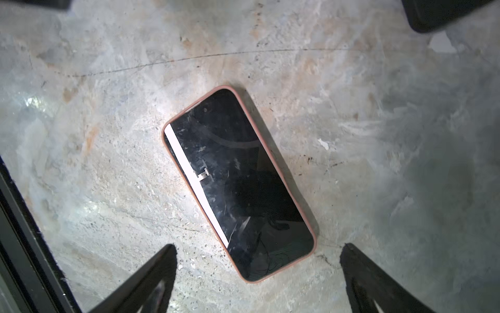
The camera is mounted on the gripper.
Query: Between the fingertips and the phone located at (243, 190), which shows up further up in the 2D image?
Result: the phone located at (243, 190)
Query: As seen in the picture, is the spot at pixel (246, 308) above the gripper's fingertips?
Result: no
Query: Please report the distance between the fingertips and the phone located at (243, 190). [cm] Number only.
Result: 6
